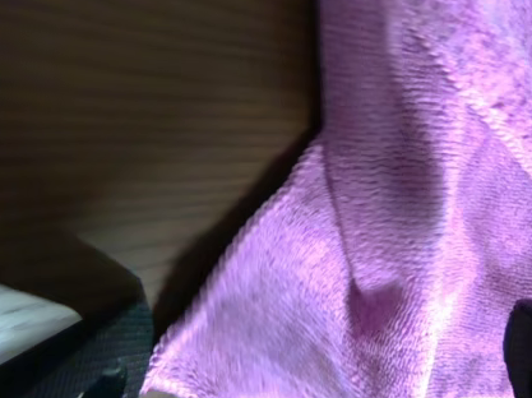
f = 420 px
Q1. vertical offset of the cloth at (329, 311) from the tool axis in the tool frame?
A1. 2.1 centimeters down.

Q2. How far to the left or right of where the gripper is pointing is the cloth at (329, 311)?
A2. 0.3 centimeters to the right.

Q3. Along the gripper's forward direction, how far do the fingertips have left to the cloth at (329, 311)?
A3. 2.4 centimeters.

